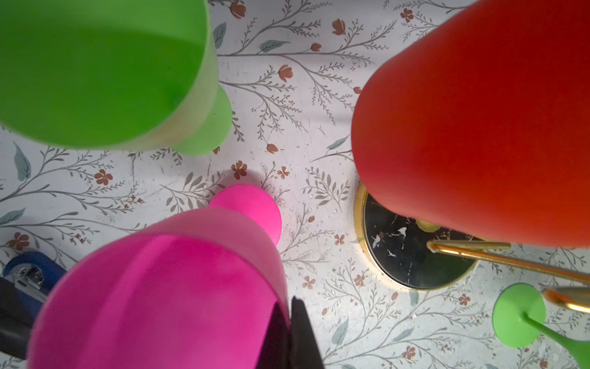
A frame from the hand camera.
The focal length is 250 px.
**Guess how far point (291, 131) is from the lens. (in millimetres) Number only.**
258

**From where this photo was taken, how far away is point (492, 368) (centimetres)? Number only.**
32.2

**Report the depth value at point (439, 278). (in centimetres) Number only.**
27.7

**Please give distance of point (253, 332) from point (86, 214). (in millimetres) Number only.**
211

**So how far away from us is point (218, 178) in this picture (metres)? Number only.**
0.249

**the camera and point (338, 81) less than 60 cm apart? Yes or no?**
yes

